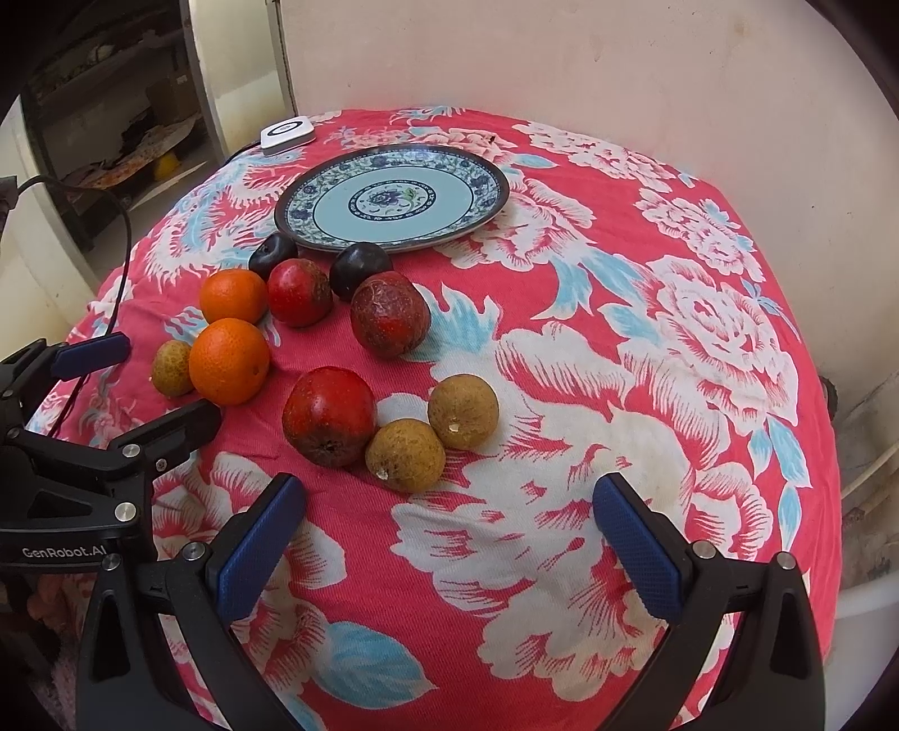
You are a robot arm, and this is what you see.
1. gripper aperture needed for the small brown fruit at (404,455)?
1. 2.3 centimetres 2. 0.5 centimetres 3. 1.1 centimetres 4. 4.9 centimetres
1
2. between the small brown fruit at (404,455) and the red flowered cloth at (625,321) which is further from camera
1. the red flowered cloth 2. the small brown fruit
1
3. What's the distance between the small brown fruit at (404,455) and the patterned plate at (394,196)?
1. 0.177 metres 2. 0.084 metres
1
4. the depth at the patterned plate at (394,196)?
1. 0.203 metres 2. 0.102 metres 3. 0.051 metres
1
